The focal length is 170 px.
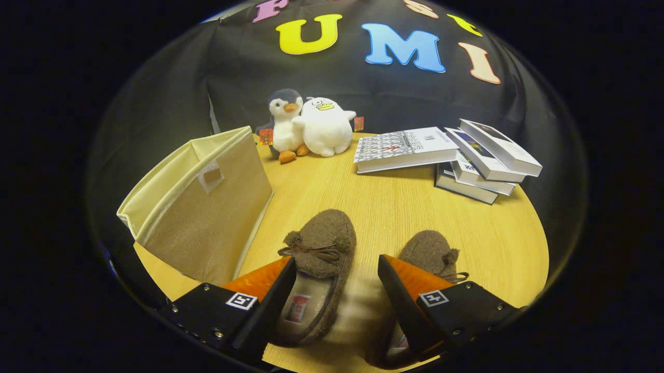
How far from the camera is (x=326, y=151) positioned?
1.503 ft

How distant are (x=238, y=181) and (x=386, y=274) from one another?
0.246m

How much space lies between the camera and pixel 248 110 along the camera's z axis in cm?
71.6

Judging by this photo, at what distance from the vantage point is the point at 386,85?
1.846 feet

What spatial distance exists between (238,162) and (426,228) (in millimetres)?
336

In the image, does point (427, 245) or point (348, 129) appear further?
point (348, 129)

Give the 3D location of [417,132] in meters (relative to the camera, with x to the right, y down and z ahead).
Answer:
(0.232, -0.200, 0.420)

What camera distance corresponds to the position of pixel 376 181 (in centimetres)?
37.0

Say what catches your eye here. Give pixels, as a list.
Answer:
- round wooden table [493,238]

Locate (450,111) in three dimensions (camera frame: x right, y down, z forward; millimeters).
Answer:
(518, -427, 560)

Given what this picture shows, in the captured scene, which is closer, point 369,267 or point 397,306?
point 397,306

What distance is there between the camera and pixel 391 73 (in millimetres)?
514

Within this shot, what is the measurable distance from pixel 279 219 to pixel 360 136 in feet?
1.375

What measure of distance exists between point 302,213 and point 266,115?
0.713 metres

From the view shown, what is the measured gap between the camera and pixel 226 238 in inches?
8.11

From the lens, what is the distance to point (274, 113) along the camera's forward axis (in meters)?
0.391

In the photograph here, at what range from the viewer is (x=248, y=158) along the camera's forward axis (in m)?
0.256

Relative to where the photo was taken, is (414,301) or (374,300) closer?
(414,301)
